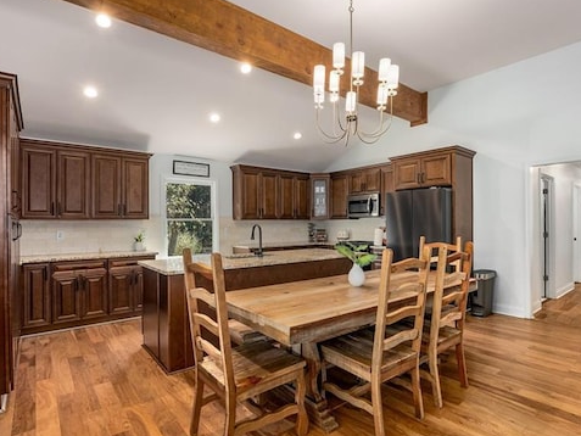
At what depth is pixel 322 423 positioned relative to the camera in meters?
2.00

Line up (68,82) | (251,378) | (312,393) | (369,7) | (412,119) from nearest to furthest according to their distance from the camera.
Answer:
(251,378) → (312,393) → (369,7) → (68,82) → (412,119)

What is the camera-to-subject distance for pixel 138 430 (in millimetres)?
2029

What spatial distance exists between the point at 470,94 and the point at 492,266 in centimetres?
237

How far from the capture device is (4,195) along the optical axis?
224cm

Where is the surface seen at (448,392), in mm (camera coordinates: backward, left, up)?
(-2396, -1145, -1267)

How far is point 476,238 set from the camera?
186 inches

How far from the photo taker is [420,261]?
187cm

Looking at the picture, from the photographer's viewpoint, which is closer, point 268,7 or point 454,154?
point 268,7

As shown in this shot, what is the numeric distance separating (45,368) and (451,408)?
3283mm

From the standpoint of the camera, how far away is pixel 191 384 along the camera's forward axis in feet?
8.60

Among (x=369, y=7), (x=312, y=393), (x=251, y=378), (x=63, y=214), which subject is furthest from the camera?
(x=63, y=214)

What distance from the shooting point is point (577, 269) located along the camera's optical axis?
6430 millimetres

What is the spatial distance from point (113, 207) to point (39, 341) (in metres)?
1.80

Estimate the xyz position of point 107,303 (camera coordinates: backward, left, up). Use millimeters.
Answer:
(-4243, 2291, -1086)

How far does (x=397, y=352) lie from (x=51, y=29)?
375 cm

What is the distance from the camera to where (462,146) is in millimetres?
4759

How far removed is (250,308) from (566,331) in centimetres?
387

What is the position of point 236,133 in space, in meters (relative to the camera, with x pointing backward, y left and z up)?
(-5.30, 0.82, 1.29)

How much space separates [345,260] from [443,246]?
172 centimetres

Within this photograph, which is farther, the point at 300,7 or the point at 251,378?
the point at 300,7

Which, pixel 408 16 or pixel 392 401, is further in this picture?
pixel 408 16

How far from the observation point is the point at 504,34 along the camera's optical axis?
11.7 ft
